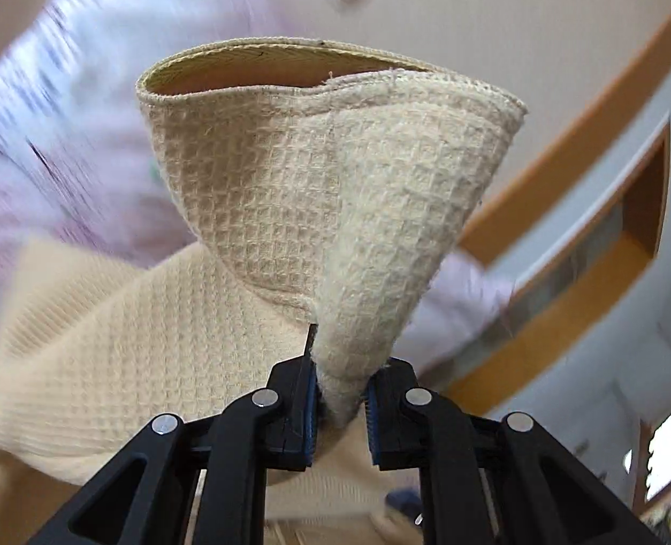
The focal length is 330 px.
### Can you tell how far the spot at pixel 210,516 is from the camera? Tell me briefly.
That's 4.3 centimeters.

### How far from the camera would you say the spot at pixel 229,189 is? Tell me briefly.
10.1 centimeters or so.

### Compare the depth of the spot at pixel 587,41 and the spot at pixel 295,155; which is closer to the camera? Tell me briefly.
The spot at pixel 295,155 is in front.

### Is the spot at pixel 382,330 set back farther from the camera than the spot at pixel 238,497? Return a boolean.
True

### Could you estimate how far the spot at pixel 452,106 is from the camera? Tell me briefly.
6.1 centimeters, roughly.

### Find the real distance, not the image one, between the spot at pixel 295,155 and the spot at pixel 229,189. Tell me briefly.
Around 2.5 centimeters, point to point.

